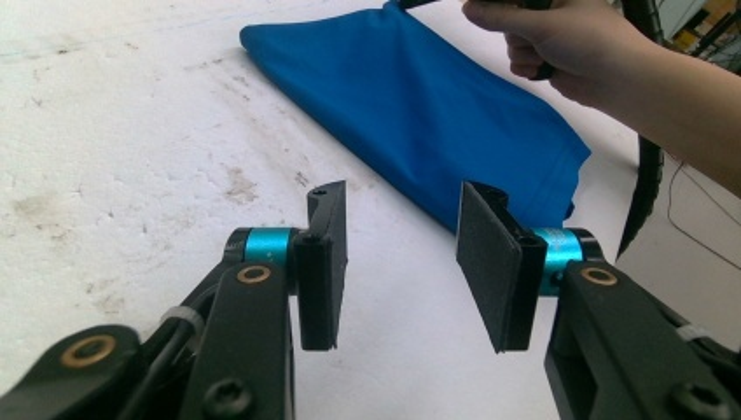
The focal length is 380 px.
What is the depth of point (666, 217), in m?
1.68
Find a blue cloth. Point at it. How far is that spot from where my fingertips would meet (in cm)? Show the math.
Where the fingertips would meet: at (404, 216), depth ≈ 11.2 cm
Blue cloth: at (443, 126), depth ≈ 25.9 cm
Ahead = object depth - fingertip depth = 25.9 - 11.2 = 14.7 cm
Right of the fingertips ≈ 3.9 cm
Down from the fingertips ≈ -5.9 cm
Total distance = √(ahead² + right² + down²) = √(14.7² + 3.9² + (-5.9)²) = 16.3 cm
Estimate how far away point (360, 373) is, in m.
0.14
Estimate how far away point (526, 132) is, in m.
0.30
